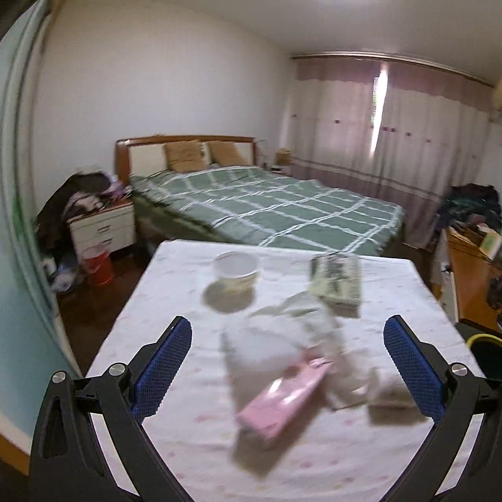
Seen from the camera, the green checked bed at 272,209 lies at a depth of 157.9 cm.
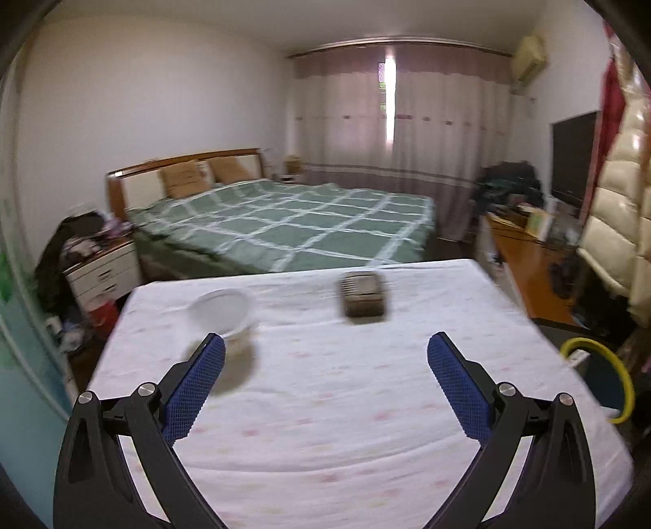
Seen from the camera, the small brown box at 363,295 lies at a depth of 33.8 cm.
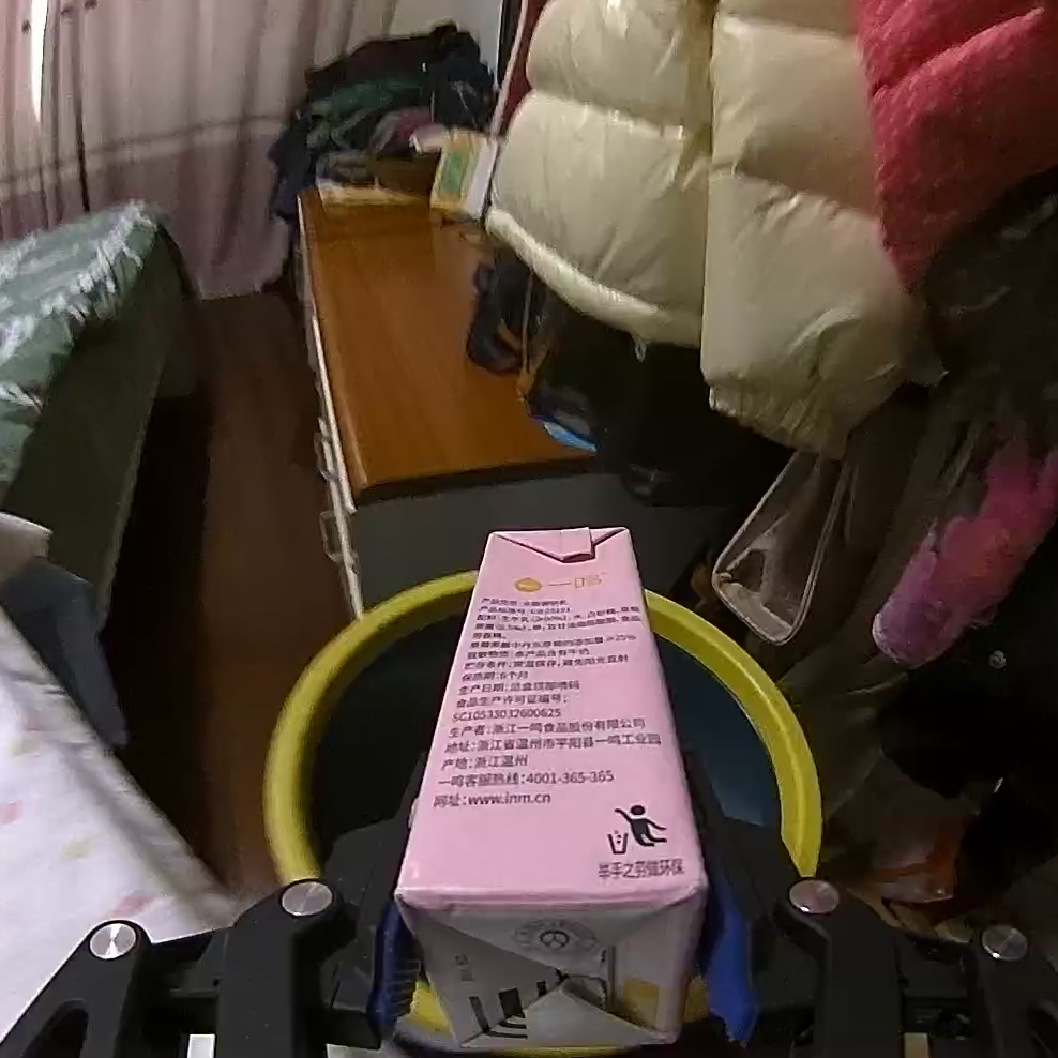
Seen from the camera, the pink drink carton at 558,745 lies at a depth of 10.4 cm.
